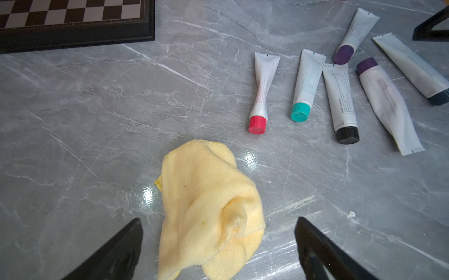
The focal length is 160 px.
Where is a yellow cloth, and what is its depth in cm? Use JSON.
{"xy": [214, 223], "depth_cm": 18.7}
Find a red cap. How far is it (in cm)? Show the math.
Position in the image: (258, 121)
Edges: (256, 134), (258, 115)
Size in pixels = √((258 - 256)² + (134 - 115)²) = 19 px
Physical size ≈ 3.0 cm
Distance = focal length × physical size / size in pixels = 160 × 3.0 / 19 = 25.3 cm
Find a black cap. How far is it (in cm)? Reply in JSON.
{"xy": [348, 136], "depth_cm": 25.5}
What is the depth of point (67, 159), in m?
0.26
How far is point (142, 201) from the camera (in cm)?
24.2
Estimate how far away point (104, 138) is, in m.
0.27
